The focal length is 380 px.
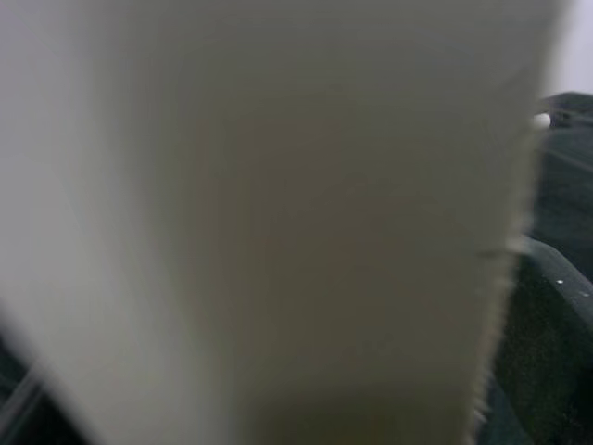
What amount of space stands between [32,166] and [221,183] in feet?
0.225

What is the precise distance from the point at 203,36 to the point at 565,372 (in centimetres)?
7.5

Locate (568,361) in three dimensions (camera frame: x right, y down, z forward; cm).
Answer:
(4.5, 2.3, 6.3)

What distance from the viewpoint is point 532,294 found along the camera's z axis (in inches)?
2.53

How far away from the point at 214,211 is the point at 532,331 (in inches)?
2.35

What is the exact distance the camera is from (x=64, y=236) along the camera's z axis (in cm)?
9.2

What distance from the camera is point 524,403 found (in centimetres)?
7.0

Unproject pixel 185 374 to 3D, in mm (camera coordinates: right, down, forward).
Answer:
(-31, 41, 101)

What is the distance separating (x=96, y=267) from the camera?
9.1cm

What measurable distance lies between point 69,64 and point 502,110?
0.275 ft

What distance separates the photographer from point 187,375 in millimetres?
101

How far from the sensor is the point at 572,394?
0.202 ft

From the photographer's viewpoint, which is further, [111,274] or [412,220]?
[111,274]

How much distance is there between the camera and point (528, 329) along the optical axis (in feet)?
0.218

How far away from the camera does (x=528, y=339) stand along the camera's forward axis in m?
0.067

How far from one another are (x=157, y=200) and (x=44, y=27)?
0.031 meters

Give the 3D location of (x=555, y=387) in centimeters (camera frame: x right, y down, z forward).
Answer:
(4.3, 2.8, 6.4)

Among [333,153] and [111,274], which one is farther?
[111,274]

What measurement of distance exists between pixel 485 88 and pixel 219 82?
30 mm

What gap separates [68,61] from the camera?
0.079 metres
